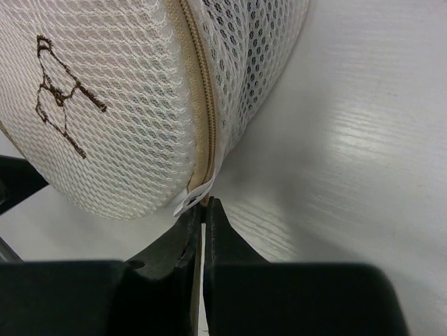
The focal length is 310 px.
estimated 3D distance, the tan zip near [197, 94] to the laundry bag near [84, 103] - 48 mm
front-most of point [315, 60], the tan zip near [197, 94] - the tan zip near [197, 94]
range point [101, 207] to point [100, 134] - 48 mm
